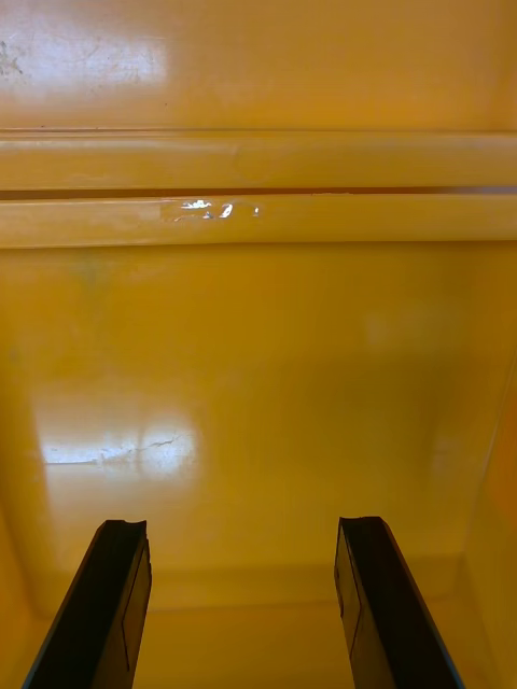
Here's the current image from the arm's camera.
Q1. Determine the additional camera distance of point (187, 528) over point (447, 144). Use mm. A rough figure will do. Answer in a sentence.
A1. Along the viewing axis, point (187, 528) lies beyond point (447, 144) by 143 millimetres.

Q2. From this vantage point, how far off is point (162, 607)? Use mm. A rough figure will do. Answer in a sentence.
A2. Point (162, 607) has a depth from the camera of 299 millimetres.

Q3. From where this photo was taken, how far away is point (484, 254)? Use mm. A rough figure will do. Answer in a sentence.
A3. The z-distance from the camera to point (484, 254) is 208 millimetres.

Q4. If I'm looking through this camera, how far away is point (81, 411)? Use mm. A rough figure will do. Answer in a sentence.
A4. From the viewpoint of this photo, point (81, 411) is 234 millimetres away.

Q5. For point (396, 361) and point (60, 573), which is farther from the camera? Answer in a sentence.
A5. Of point (396, 361) and point (60, 573), the one with the larger depth is point (60, 573).

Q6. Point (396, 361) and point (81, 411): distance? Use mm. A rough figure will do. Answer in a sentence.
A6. A string stretched from point (396, 361) to point (81, 411) would measure 175 millimetres.

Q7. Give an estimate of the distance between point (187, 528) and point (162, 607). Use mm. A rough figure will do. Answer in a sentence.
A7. The vector from point (187, 528) to point (162, 607) has a length of 79 millimetres.

